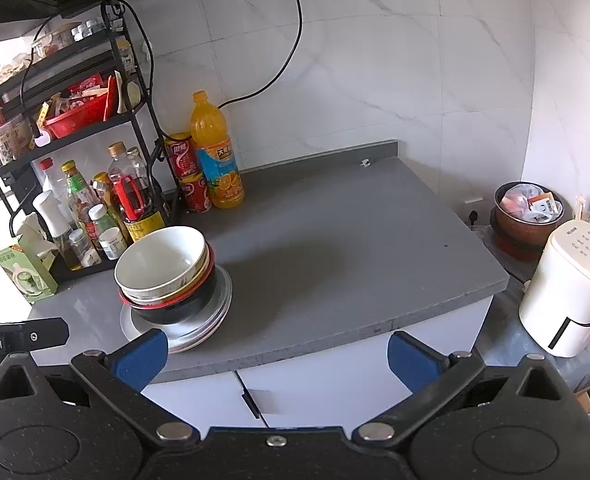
### Depth reading at the surface at (474, 238)?
(1) 0.608 meters (2) 0.311 meters (3) 0.159 meters
(1)

### Give me the depth of the surface at (316, 364).
(1) 0.138 meters (2) 0.542 meters (3) 0.343 meters (4) 0.217 meters
(2)

### How far are the surface at (316, 364) and the surface at (91, 52) from each other?
(1) 0.806 meters (2) 0.396 meters
(1)

### Tell me how much more distant the surface at (398, 154) is than the surface at (91, 52).
(1) 1.174 meters (2) 0.507 meters (3) 0.772 meters (4) 0.334 meters
(4)

### Identify whichever of the surface at (501, 32) and the surface at (528, 123) lies farther from the camera.
(1) the surface at (528, 123) (2) the surface at (501, 32)
(1)

### What distance is the surface at (177, 178) from the camera at?
(1) 0.784 meters (2) 1.340 meters
(1)

